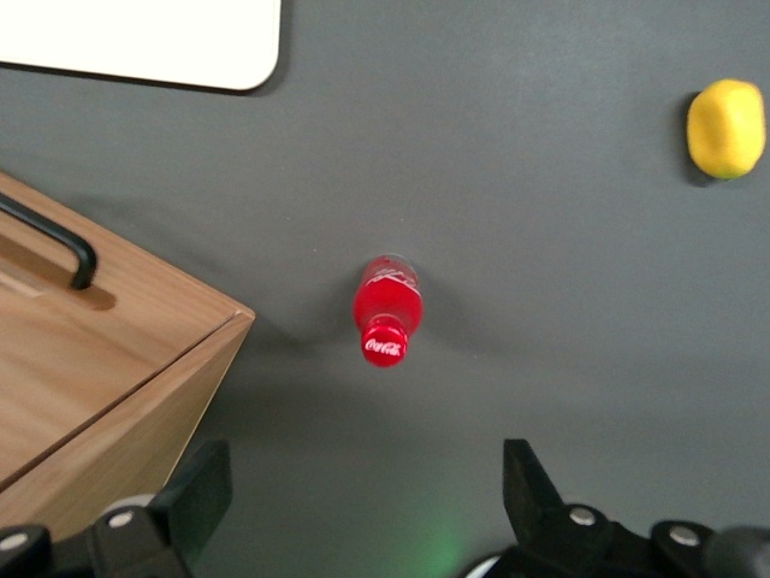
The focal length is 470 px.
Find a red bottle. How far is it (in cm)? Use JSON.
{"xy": [389, 301], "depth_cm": 31.4}
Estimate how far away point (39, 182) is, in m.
0.427
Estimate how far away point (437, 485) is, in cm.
50.4
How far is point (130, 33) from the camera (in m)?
0.395
